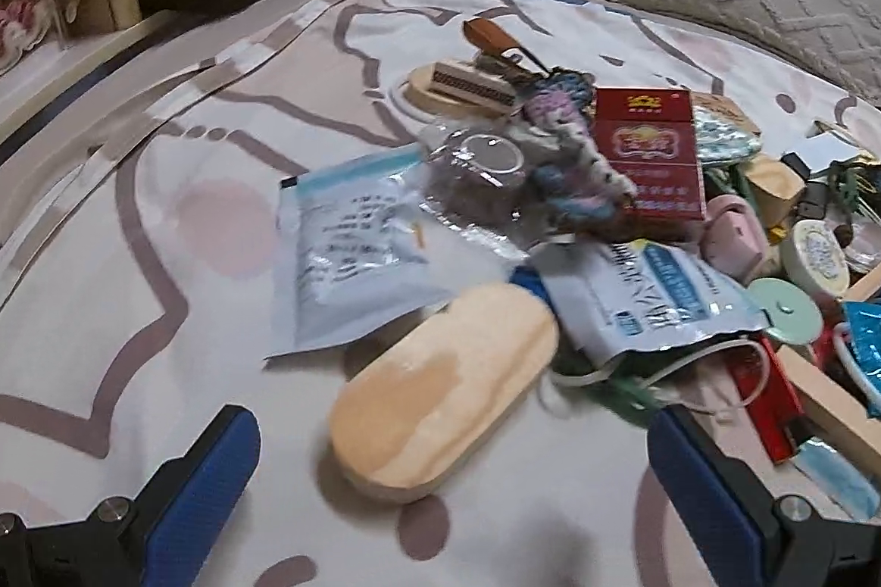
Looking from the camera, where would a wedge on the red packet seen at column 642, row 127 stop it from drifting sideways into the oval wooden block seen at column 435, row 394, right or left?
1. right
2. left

2

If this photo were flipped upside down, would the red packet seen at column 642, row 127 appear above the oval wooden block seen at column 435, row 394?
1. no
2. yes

1

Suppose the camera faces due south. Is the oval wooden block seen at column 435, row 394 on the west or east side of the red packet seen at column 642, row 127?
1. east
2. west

1

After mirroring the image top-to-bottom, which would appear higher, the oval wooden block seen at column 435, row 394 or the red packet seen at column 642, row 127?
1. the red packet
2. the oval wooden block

2

